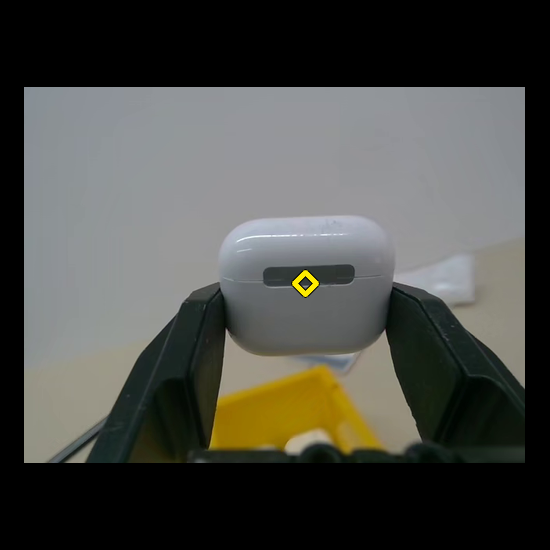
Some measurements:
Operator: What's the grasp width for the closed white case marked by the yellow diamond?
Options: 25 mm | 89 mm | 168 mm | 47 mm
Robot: 47 mm
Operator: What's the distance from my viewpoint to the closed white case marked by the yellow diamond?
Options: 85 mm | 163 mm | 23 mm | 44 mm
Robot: 85 mm
